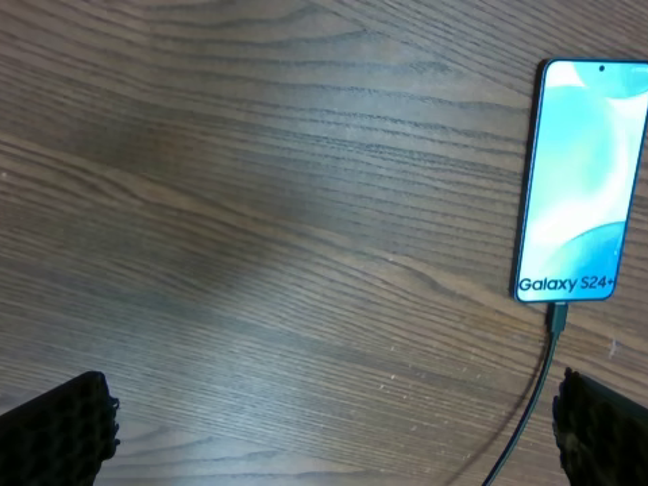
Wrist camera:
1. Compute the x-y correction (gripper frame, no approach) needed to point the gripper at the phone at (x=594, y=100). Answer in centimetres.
right 16.9 centimetres; up 3.3 centimetres
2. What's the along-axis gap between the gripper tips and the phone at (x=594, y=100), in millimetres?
about 211 millimetres
